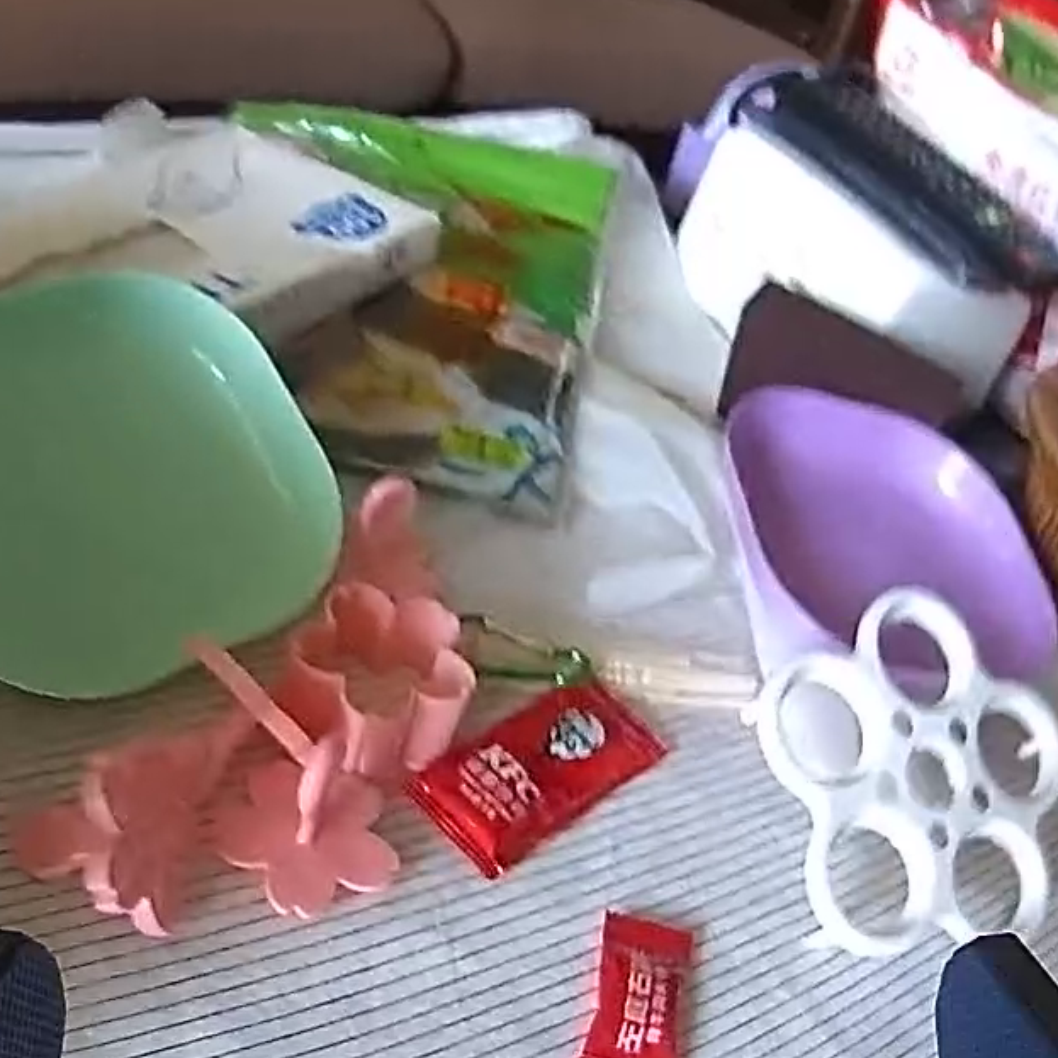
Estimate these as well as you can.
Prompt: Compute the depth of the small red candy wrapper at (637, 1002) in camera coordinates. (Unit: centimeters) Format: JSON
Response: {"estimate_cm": 24.6}

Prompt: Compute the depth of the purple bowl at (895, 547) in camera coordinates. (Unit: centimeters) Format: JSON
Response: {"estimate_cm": 37.8}

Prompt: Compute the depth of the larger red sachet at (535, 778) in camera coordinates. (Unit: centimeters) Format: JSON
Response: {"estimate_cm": 28.7}

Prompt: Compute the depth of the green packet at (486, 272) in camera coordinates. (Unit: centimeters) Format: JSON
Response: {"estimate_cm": 45.8}

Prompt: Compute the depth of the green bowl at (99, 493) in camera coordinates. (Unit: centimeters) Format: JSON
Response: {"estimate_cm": 28.4}

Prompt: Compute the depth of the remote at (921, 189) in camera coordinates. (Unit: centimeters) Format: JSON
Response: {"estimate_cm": 44.7}

